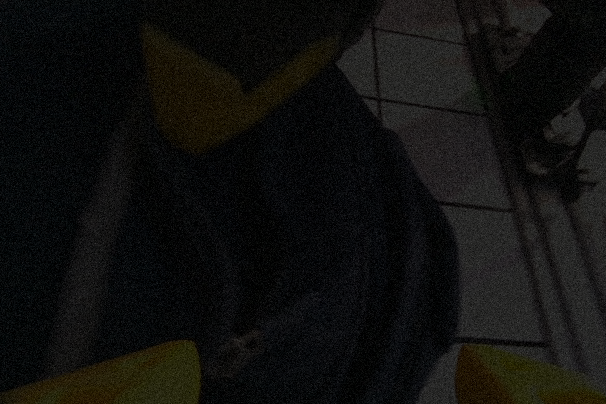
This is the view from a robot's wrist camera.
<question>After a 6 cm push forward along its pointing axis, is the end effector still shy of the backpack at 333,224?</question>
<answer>Yes</answer>
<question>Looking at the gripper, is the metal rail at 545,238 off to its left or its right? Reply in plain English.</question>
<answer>Should be right.</answer>
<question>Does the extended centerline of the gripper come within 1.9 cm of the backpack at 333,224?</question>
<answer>Yes</answer>
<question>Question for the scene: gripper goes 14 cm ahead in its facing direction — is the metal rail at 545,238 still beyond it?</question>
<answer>Yes</answer>
